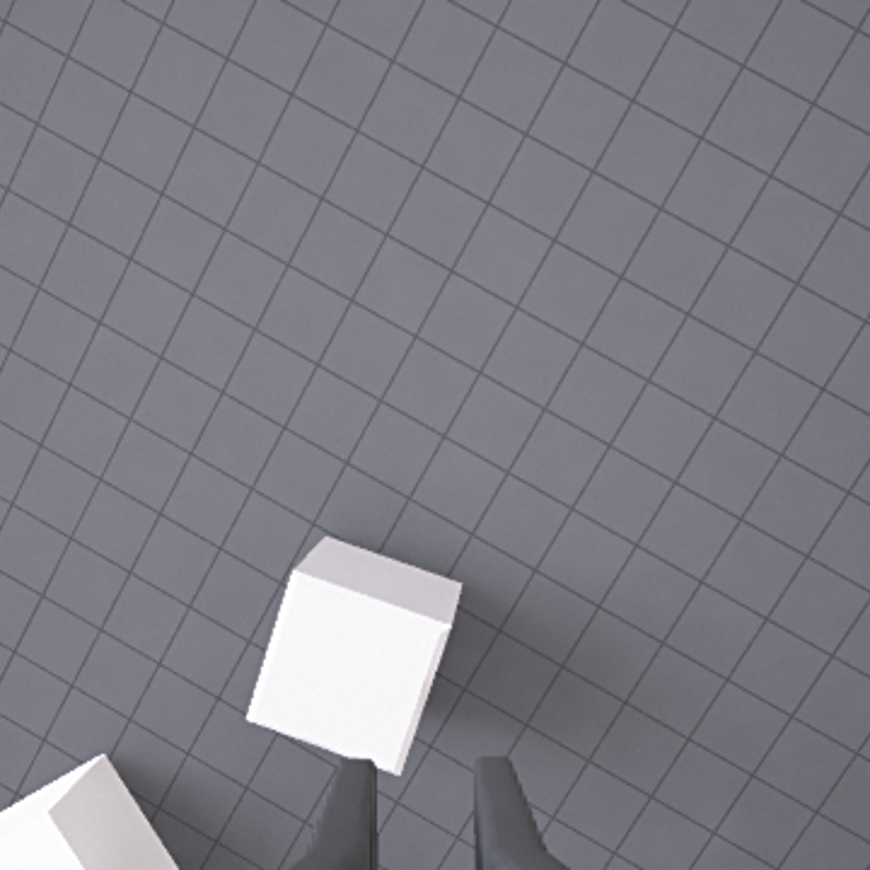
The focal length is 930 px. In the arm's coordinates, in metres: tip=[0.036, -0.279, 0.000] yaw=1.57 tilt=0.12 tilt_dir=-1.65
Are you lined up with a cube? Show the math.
Cube: at (354, 653)
Spot straight below the gripper: (460, 654)
Error right in the picture ≈ -0.015 m
Error up in the picture ≈ 0.009 m
Picture right, in the arm's axes = (cos(yaw), sin(yaw)) = (cos(1.57), sin(1.57)) = (0.001, 1.000)
Picture up, in the arm's axes = (-sin(yaw), cos(yaw)) = (-1.000, 0.001)
Move = error right × picture right + error up × picture up = -0.015 × (0.001, 1.000) + 0.009 × (-1.000, 0.001) = (-0.009, -0.015) m
New position = tip + move = (0.036, -0.279) + (-0.009, -0.015) = (0.027, -0.294) m
Length of the move = √((-0.009)² + (-0.015)²) = 0.017 m
Lined up (within 0.02 m)? 0.017 < 0.02, so yes
